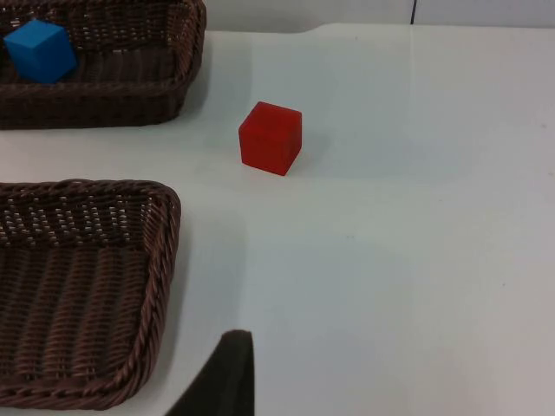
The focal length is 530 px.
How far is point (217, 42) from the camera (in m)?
0.710
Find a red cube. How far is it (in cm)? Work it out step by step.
Location: (270, 138)
Edges: (261, 169), (279, 106)
Apparent span = sqrt((279 - 261)**2 + (169 - 106)**2) = 66 px
Real span ~ 6.6 cm
Distance from the camera = focal length * real span / apparent span = 530 * 6.6 / 66 = 53.0 cm
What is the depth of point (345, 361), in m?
0.407
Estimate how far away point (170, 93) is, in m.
0.543
